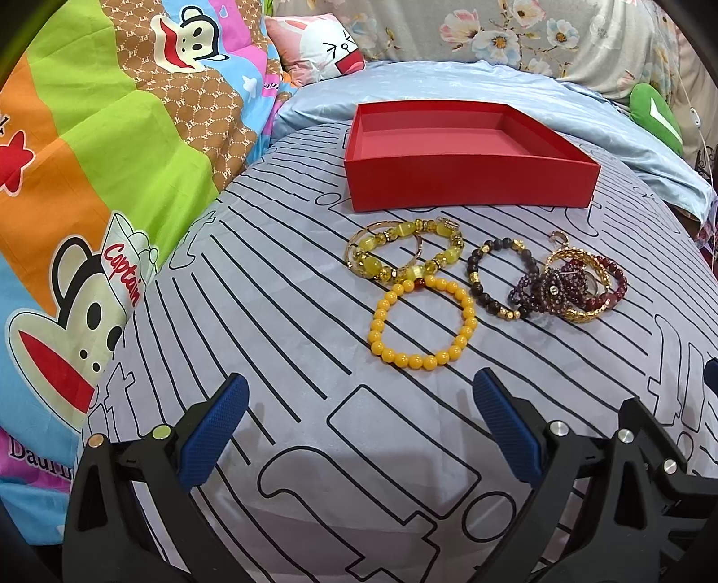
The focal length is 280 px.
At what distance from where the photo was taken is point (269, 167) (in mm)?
347

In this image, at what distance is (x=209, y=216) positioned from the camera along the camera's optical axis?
284 mm

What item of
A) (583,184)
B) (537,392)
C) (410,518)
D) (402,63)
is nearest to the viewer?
(410,518)

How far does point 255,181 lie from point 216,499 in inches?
13.47

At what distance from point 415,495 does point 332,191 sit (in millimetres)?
264

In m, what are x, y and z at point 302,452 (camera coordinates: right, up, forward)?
(-0.028, -0.079, 0.118)

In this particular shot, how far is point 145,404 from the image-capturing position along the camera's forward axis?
139 millimetres

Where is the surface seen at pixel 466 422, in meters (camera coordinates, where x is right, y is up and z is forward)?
(0.052, -0.063, 0.116)

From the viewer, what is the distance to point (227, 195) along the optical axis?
31.3cm

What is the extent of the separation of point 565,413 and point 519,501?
53 mm

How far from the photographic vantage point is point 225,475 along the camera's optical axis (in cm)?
11.0

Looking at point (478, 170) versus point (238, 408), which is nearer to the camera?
point (238, 408)

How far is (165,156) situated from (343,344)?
0.34m

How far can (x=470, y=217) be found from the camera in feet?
0.69

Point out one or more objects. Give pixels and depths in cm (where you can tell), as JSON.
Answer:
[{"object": "bed", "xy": [278, 341], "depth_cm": 16.4}, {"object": "yellow bracelet", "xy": [422, 321]}, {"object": "red box", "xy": [467, 189], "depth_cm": 20.6}]

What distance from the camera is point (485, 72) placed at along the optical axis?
0.73m

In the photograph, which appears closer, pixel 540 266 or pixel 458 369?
pixel 458 369

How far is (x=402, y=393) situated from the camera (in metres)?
0.13
